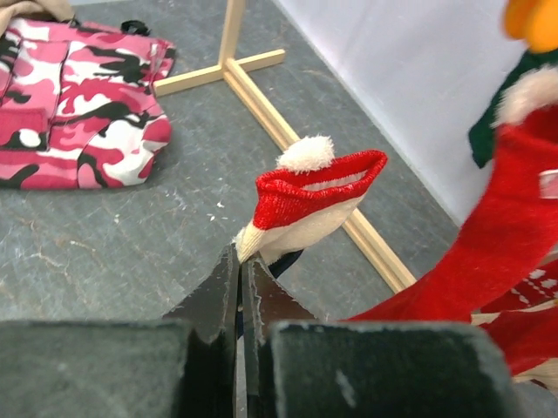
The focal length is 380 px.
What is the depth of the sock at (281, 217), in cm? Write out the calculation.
Actual span ≈ 5.4 cm
Edges: (239, 258), (347, 155)
Apparent span = √((347 - 239)² + (258 - 155)²) = 149 px
Distance from the camera = focal length × actual span / apparent span = 380 × 5.4 / 149 = 13.8 cm
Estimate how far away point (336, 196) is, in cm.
12.8
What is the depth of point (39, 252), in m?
0.46
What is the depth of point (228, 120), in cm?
63.5
